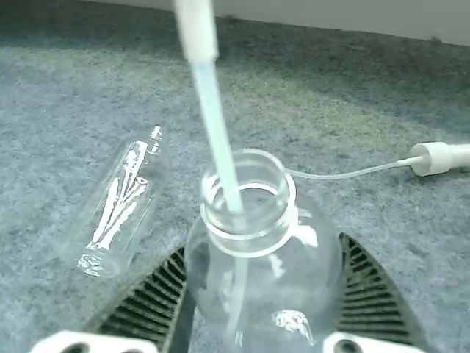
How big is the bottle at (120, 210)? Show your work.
Physical size ≈ 11.5 cm
Opposite edges: (82, 270), (162, 145)
Size in pixels = √((162 - 82)² + (270 - 145)²) = 148 px
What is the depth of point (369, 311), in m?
0.09
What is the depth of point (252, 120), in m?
0.30
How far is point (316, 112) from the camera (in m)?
0.30
